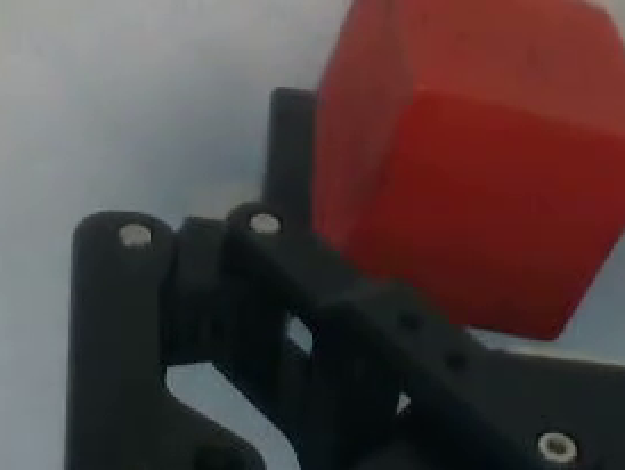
Operator: What's the camera's distance to point (x=33, y=7)?
Robot: 11 inches.
Operator: depth of the cube at pixel (x=484, y=165)
Robot: 9 inches.
Operator: Does point (x=477, y=76) lie beyond 19 inches of the camera? Yes or no?
Robot: No.
Operator: Distance of point (x=528, y=46) from the lens?
Robot: 10 inches.
Operator: Given 20 inches, is point (x=621, y=92) nearer the camera than that? Yes or no?
Robot: Yes.
Operator: Please report the distance between the lens and point (x=384, y=190).
Robot: 9 inches.
Operator: Give an estimate of the distance between point (x=122, y=192) and point (x=477, y=76).
Robot: 4 inches.
